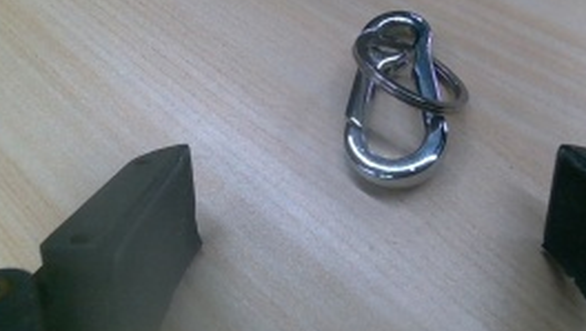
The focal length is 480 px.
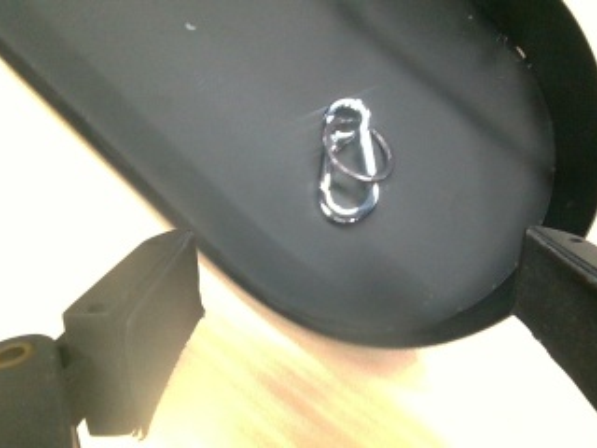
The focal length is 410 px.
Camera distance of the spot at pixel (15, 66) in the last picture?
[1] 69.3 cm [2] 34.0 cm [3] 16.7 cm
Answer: [3]
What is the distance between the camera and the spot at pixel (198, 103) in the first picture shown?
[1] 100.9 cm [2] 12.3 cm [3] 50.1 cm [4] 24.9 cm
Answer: [2]
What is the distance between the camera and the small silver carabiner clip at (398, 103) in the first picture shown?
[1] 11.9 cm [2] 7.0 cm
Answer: [1]
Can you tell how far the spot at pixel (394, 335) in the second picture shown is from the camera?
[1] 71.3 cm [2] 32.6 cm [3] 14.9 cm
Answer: [3]
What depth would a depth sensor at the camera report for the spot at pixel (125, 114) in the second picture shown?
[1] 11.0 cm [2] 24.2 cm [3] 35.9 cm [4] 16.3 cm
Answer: [4]
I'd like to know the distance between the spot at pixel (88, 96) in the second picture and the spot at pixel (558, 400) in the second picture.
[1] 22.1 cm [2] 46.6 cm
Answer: [1]
